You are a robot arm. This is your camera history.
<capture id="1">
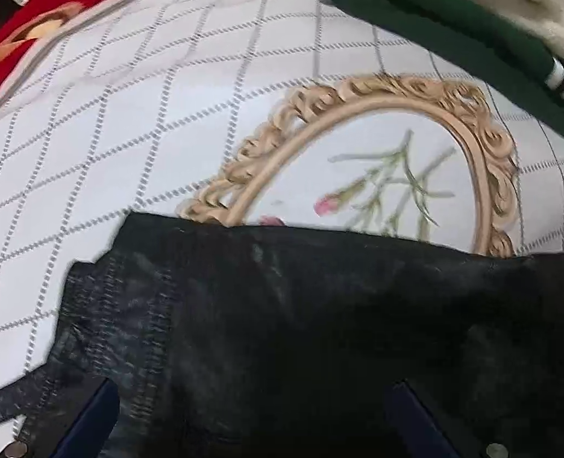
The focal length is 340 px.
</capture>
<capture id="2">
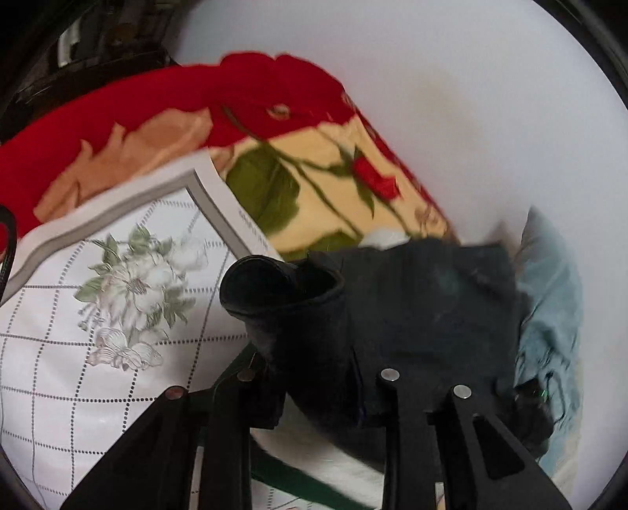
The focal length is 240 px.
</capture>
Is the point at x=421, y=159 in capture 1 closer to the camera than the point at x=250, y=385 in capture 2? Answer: nope
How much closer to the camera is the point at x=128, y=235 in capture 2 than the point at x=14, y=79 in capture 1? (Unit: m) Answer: 0.060
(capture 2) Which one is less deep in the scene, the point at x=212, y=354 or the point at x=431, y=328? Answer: point at x=431, y=328
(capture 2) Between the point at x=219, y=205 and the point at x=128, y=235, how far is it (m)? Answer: 0.137
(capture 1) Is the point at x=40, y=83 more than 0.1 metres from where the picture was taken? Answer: yep
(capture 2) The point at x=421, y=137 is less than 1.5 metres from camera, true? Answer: yep
